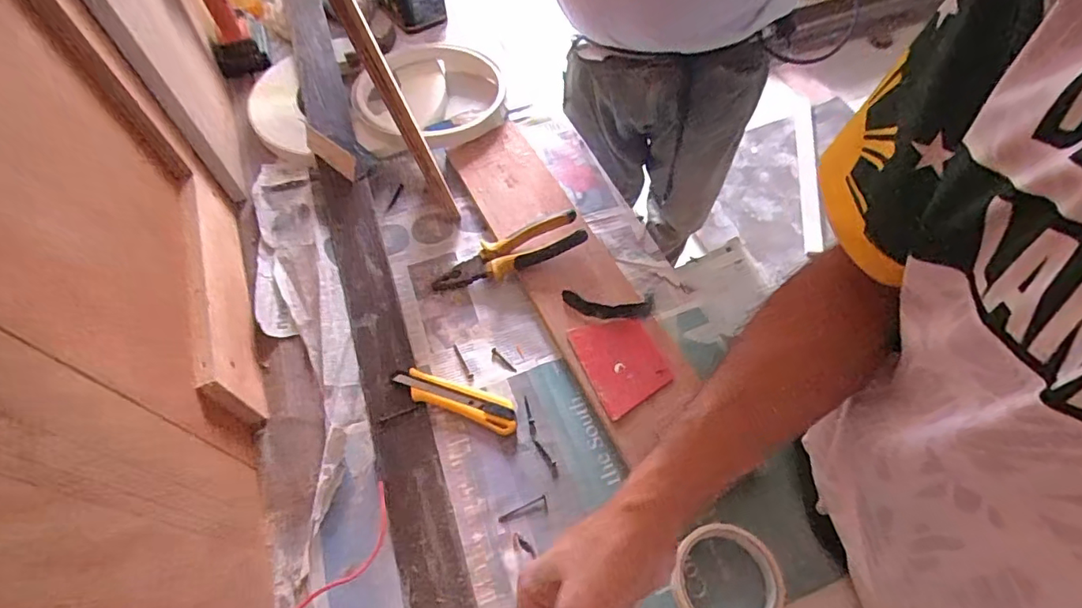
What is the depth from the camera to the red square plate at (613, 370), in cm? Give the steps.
Edges: (572, 328), (621, 418)
Real size across the line of sight ≈ 11.3 cm
Size in pixels = √((621 - 572)² + (418 - 328)²) = 102 px
Focal length ≈ 530 px
Distance from the camera = focal length · real size / size in pixels = 530 · 11.3 / 102 = 58.7 cm
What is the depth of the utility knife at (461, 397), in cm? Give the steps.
Edges: (392, 375), (517, 424)
Real size across the line of sight ≈ 14.4 cm
Size in pixels = √((517 - 392)² + (424 - 375)²) = 134 px
Distance from the camera = focal length · real size / size in pixels = 530 · 14.4 / 134 = 57.0 cm
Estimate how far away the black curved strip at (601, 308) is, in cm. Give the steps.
Edges: (563, 301), (653, 306)
Real size across the line of sight ≈ 10.3 cm
Size in pixels = √((653 - 563)² + (306 - 301)²) = 90 px
Distance from the camera = focal length · real size / size in pixels = 530 · 10.3 / 90 = 60.7 cm
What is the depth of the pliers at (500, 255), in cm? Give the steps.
Edges: (430, 286), (584, 229)
Real size across the line of sight ≈ 20.0 cm
Size in pixels = √((584 - 430)² + (286 - 229)²) = 164 px
Distance from the camera = focal length · real size / size in pixels = 530 · 20.0 / 164 = 64.6 cm
